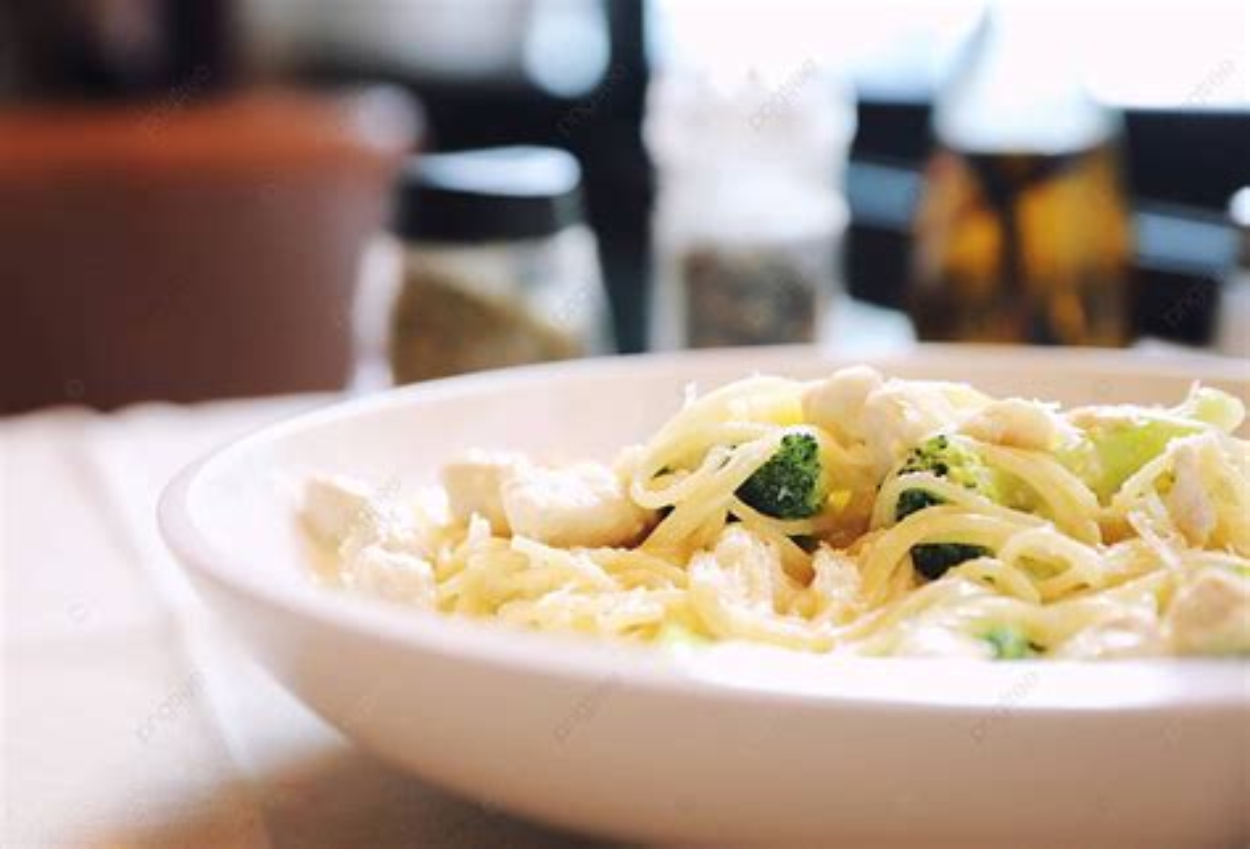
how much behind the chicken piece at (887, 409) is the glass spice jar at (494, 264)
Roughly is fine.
28 cm.
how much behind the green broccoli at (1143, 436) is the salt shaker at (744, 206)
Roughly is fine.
31 cm.
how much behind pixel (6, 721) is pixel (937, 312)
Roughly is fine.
25 cm.
